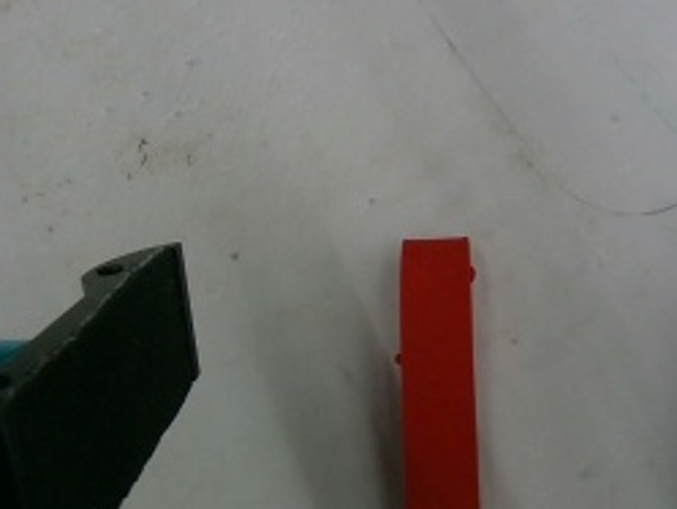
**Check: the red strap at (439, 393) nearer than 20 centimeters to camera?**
yes

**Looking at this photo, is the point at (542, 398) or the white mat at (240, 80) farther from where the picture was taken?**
the white mat at (240, 80)

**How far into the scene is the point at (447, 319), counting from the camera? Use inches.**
approximately 5.2 inches

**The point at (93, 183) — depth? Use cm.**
approximately 16.8 centimeters

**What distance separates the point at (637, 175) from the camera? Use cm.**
approximately 14.8 centimeters

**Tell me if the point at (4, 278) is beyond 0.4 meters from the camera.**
no

